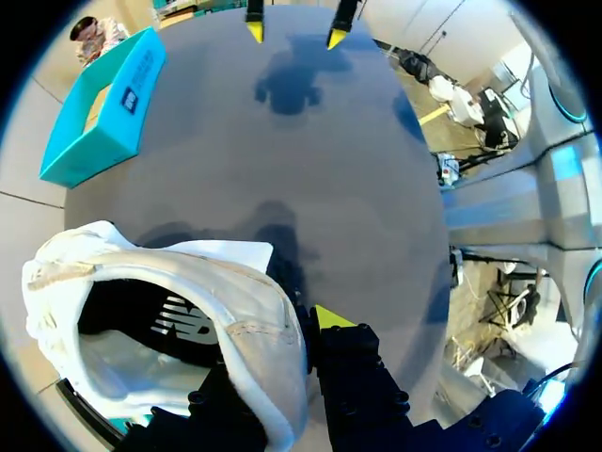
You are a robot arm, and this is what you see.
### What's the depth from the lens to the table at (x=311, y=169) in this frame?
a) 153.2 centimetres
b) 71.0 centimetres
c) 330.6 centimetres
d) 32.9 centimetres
d

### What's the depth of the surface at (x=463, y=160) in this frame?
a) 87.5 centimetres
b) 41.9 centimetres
a

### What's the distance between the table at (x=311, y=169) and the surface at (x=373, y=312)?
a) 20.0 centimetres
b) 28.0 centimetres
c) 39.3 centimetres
b

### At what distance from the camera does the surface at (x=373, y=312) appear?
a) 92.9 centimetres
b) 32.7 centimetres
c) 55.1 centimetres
b

